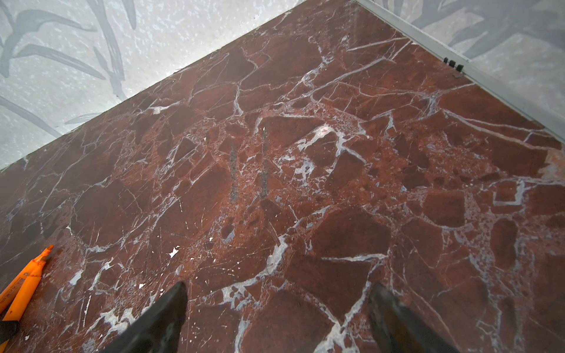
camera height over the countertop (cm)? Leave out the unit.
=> 20.9
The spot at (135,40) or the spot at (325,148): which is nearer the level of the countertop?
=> spot at (325,148)
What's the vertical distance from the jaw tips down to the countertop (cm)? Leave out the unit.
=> 10.7
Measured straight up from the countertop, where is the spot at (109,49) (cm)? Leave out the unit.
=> 7.7
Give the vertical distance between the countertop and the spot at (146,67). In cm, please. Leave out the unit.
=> 2.1
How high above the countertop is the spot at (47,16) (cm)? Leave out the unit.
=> 15.5
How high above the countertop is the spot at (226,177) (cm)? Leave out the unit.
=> 0.0
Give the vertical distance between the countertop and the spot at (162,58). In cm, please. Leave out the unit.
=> 2.0
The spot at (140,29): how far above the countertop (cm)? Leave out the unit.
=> 7.9
